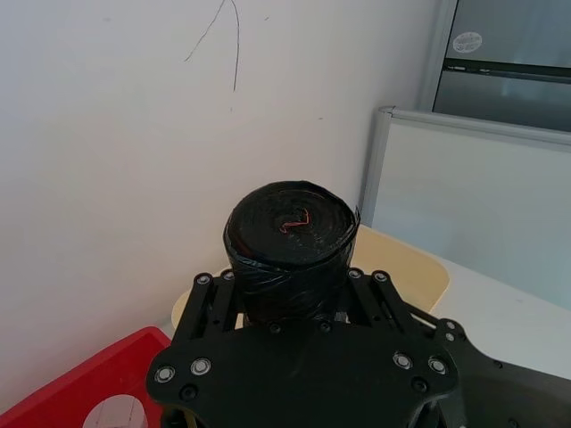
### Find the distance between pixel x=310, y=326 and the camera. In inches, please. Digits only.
4.9

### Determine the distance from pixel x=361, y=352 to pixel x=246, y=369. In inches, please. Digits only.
1.5

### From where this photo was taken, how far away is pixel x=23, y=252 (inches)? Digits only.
13.6

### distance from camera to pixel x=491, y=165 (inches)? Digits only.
29.0

